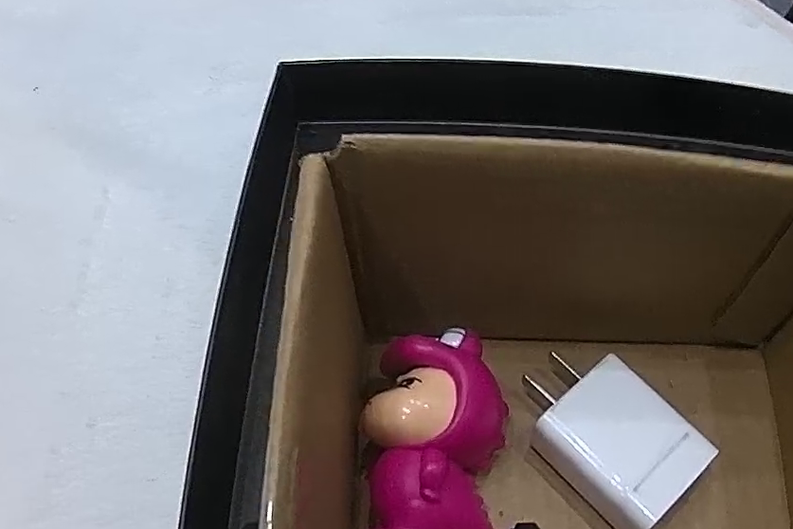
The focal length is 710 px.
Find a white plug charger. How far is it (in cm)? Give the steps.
Location: (624, 446)
Edge pixels: (563, 478), (653, 388)
Size in pixels = √((653 − 563)² + (478 − 388)²) = 127 px
Real size ≈ 3.6 cm
Distance = focal length × real size ÷ size in pixels = 710 × 3.6 ÷ 127 = 20.1 cm
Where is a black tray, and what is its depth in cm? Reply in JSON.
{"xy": [591, 85], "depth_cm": 24.3}
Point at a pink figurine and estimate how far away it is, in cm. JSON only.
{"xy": [430, 441], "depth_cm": 18.1}
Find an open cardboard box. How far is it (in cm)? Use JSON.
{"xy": [591, 232], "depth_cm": 16.6}
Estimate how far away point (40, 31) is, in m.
0.318
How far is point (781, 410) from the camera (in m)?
0.200
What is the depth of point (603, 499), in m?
0.187
